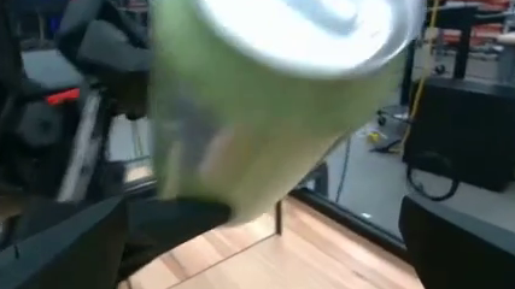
Relative to where the gripper currently aims, the can at pixel (288, 15) lies 0 centimeters to the right and 5 centimeters up.
The can at pixel (288, 15) lies at roughly 10 centimeters from the camera.
